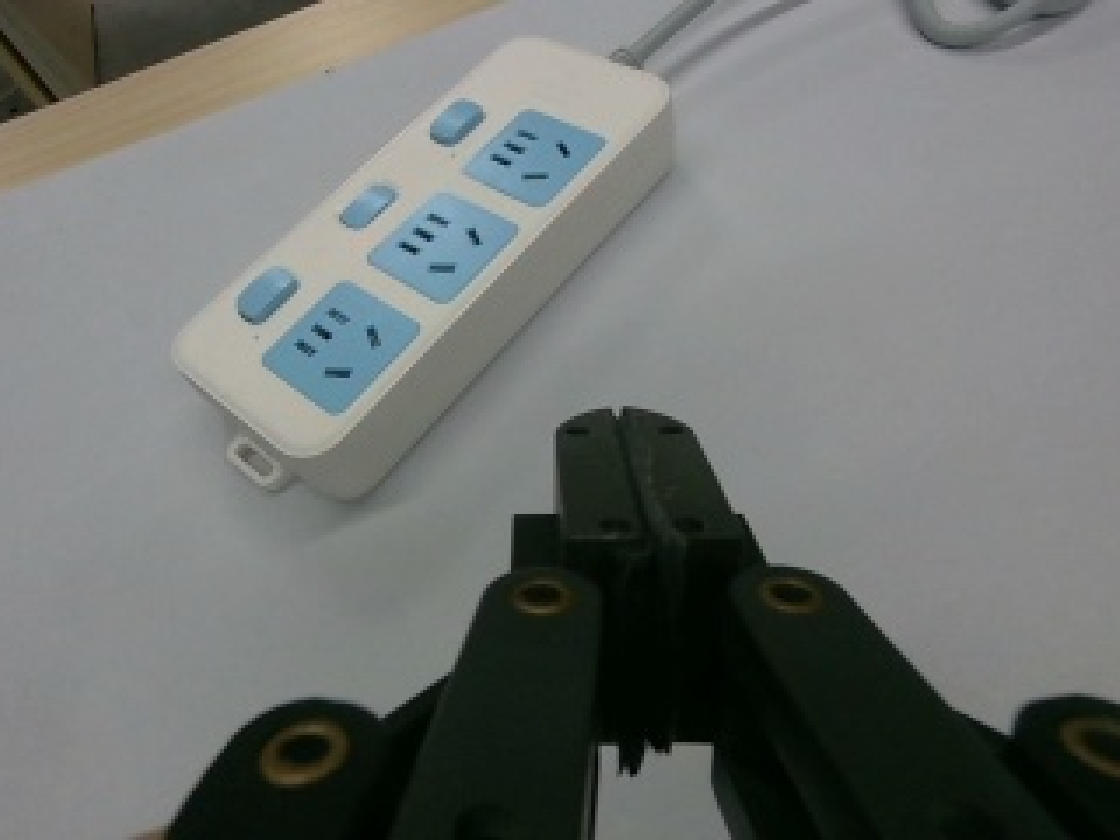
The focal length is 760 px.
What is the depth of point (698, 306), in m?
0.233
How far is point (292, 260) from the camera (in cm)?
22.7
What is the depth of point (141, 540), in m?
0.219
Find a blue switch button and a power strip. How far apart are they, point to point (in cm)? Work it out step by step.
Blue switch button: pixel (271, 288), depth ≈ 21.7 cm
Power strip: pixel (341, 341), depth ≈ 20.6 cm
Offset in the image plane ≈ 2.8 cm
Depth offset = 21.7 − 20.6 = 1.1 cm
Distance = √(offset in the image plane² + depth offset²) = √(2.8² + 1.1²) = 3.0 cm
